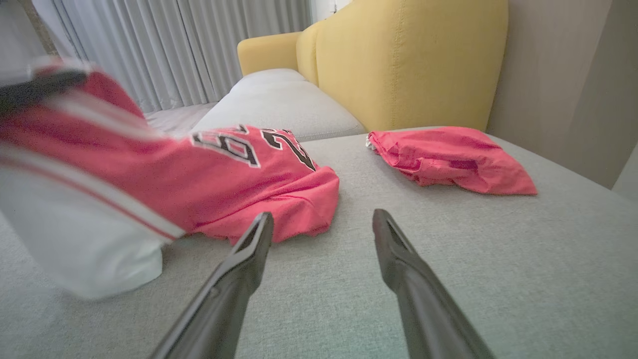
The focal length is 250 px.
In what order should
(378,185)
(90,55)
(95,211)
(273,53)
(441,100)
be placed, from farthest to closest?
1. (90,55)
2. (273,53)
3. (441,100)
4. (378,185)
5. (95,211)

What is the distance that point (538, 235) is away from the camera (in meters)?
0.224

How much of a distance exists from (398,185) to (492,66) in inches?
21.15

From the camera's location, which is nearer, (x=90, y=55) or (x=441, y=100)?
(x=441, y=100)

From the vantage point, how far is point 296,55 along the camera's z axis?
2.582 metres

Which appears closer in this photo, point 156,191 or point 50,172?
point 50,172

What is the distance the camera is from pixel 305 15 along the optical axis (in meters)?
3.219

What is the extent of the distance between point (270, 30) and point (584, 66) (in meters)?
3.608

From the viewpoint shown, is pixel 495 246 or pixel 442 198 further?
pixel 442 198

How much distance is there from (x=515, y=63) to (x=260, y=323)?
79.1 cm

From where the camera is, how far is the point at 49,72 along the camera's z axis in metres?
0.151

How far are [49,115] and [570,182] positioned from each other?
51.3 cm

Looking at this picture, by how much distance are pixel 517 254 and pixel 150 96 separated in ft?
14.052

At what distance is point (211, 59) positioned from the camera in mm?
3265

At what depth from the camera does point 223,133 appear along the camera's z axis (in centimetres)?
24.4

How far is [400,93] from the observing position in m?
0.606

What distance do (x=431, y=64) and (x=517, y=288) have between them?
0.556 metres

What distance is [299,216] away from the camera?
228 mm

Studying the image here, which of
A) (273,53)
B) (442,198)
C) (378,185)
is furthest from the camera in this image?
(273,53)

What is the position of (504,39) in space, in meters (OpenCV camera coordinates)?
(0.438, -0.382, 0.564)

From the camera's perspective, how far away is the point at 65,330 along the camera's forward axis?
188mm

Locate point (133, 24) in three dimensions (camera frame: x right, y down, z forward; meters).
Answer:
(-2.304, -2.177, 2.921)

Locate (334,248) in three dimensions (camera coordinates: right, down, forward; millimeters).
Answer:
(14, 45, 231)
